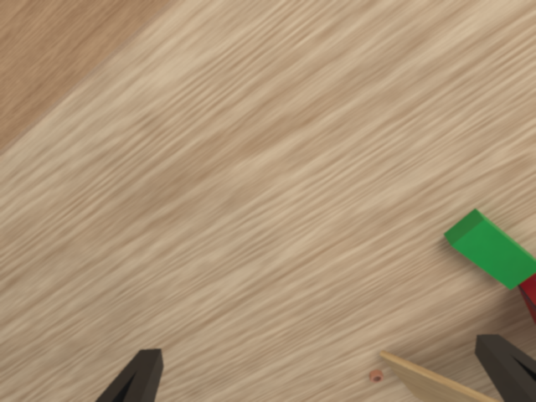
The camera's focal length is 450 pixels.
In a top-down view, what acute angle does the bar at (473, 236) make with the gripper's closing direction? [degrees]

42

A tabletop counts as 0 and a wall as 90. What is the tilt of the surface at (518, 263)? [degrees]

0

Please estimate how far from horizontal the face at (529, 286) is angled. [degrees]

90

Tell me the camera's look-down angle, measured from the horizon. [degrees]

55

